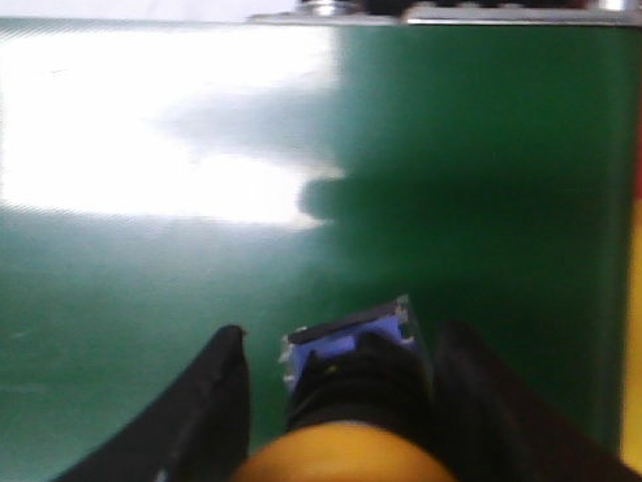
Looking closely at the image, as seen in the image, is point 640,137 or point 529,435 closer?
point 529,435

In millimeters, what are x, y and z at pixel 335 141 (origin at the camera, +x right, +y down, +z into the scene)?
(4, -31, 200)

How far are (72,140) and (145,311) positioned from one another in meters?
0.06

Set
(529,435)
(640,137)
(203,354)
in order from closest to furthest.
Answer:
(529,435)
(203,354)
(640,137)

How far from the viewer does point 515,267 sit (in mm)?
200

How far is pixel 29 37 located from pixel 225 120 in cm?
6.7

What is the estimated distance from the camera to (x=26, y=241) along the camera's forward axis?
8.17 inches

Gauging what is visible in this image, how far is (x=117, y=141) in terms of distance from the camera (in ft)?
0.67

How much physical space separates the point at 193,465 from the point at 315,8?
0.596ft

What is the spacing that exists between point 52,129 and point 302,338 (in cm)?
11.5

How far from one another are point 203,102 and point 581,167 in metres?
0.12

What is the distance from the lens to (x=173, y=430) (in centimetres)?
8.2

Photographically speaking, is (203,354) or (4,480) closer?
(203,354)

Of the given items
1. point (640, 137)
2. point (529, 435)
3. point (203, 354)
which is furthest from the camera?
point (640, 137)

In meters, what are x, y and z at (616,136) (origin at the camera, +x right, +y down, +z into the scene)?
(0.091, -0.032, 0.195)

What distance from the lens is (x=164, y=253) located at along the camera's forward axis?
0.20 metres

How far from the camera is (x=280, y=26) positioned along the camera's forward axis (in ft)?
0.65

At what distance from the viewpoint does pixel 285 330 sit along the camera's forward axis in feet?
0.67

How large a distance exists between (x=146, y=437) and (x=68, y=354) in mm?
142

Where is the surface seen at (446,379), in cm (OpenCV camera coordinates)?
(2.1, 2.3, 10.8)

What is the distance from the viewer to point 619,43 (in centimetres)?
19.3

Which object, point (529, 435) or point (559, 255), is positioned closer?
point (529, 435)

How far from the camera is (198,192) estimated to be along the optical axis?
20.3 cm
